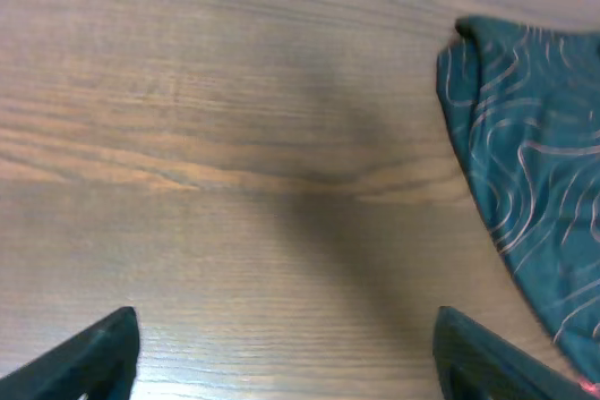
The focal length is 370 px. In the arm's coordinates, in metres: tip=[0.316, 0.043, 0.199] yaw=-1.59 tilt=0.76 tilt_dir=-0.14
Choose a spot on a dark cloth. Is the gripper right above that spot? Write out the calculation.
Dark cloth: pixel (545, 103)
Spot straight below the gripper: (252, 330)
Error right in the image ≈ 0.255 m
Error up in the image ≈ 0.197 m
Image right, in the arm's axes = (cos(yaw), sin(yaw)) = (cos(-1.59), sin(-1.59)) = (-0.019, -1.000)
Image up, in the arm's axes = (-sin(yaw), cos(yaw)) = (1.000, -0.019)
Move = error right × image right + error up × image up = 0.255 × (-0.019, -1.000) + 0.197 × (1.000, -0.019) = (0.192, -0.259) m
Target = tip + move = (0.316, 0.043) + (0.192, -0.259) = (0.508, -0.216) m
Distance to move = √(0.192² + (-0.259)²) = 0.322 m
Lined up (within 0.02 m)? 0.322 ≥ 0.02, so no
